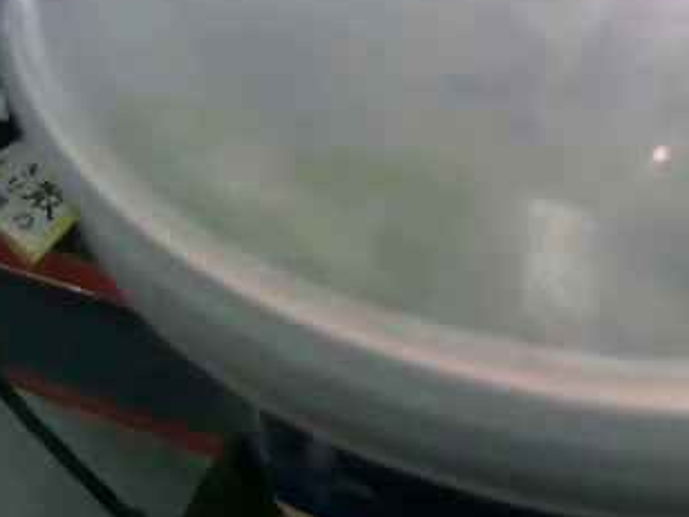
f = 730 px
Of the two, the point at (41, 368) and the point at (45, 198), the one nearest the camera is the point at (45, 198).
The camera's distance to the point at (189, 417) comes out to 109.1 cm.
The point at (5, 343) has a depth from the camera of 116.7 cm.
